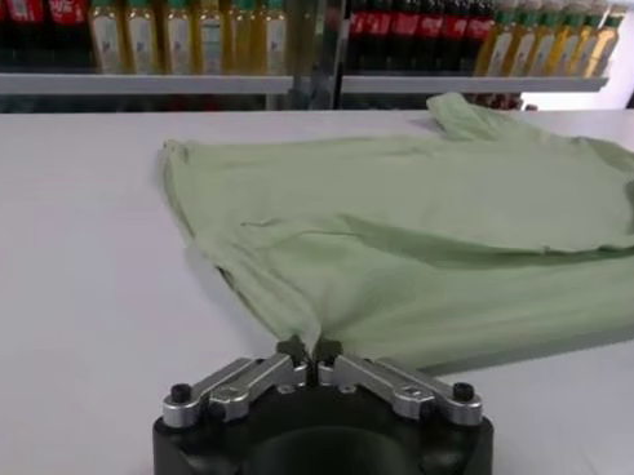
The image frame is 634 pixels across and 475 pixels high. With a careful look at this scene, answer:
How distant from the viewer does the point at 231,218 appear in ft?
1.064

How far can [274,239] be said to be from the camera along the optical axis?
0.298 m

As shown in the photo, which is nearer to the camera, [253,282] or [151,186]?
[253,282]

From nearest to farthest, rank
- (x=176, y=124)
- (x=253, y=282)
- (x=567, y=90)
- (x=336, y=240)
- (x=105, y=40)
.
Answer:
(x=253, y=282) → (x=336, y=240) → (x=176, y=124) → (x=105, y=40) → (x=567, y=90)

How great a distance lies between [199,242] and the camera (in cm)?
29.5

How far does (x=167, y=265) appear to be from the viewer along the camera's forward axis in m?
0.281

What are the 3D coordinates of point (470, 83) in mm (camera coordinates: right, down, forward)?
(408, -412, 1179)

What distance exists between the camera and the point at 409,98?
1343 millimetres

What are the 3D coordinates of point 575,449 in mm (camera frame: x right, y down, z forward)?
(121, 100, 209)

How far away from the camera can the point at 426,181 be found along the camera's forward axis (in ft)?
1.396

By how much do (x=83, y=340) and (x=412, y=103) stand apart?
1303mm

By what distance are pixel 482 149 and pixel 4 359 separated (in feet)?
1.633

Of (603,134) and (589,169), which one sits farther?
(603,134)

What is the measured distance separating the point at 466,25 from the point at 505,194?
0.874 meters

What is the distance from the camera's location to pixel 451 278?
0.996 feet

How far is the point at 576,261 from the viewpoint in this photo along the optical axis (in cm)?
33.9

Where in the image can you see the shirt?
(449, 225)

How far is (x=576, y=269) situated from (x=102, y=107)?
1.094m
